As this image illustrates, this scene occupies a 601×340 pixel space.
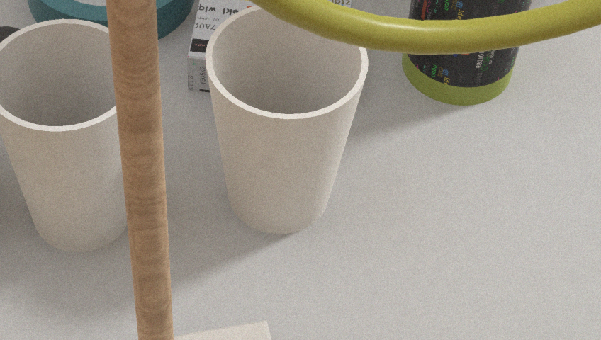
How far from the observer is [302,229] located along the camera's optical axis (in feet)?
2.045

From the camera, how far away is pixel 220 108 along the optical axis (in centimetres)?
55.6

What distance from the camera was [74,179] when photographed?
1.814ft

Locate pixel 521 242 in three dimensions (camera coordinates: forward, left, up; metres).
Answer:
(0.626, -0.113, -0.037)

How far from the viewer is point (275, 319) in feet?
1.931

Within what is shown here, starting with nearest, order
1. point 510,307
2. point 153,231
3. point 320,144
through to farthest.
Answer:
1. point 153,231
2. point 320,144
3. point 510,307

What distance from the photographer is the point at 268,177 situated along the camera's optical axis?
22.73 inches

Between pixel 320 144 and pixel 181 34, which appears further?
pixel 181 34

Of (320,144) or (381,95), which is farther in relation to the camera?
(381,95)

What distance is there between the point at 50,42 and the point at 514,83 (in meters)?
0.272

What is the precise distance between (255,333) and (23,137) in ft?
0.456

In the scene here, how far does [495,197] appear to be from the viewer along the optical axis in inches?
25.34

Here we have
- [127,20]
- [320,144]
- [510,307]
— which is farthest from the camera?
[510,307]

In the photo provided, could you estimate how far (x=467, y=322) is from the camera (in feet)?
1.946

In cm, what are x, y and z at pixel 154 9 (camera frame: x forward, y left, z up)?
(35.2, 4.2, 4.6)

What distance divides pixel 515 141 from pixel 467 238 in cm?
7.5

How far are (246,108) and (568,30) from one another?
0.592 ft

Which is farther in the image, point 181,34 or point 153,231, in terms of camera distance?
point 181,34

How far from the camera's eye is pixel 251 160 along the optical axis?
0.570m

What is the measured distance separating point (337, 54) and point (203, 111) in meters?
0.113

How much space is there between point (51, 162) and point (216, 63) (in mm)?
90

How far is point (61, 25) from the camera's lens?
56.2 cm

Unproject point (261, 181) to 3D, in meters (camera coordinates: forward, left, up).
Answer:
(0.582, 0.018, -0.006)
